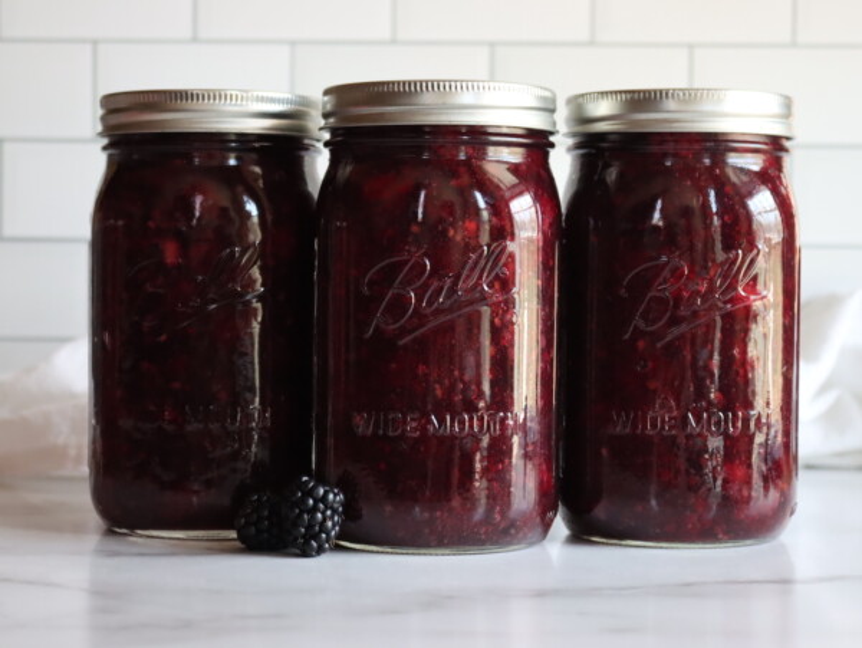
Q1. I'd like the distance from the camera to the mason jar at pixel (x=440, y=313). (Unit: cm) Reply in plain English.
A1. 83.4 cm, roughly.

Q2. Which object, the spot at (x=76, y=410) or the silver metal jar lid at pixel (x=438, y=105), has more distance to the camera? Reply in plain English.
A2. That would be the spot at (x=76, y=410).

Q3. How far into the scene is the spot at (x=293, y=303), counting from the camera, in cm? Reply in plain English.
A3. I'd estimate 87.9 cm.

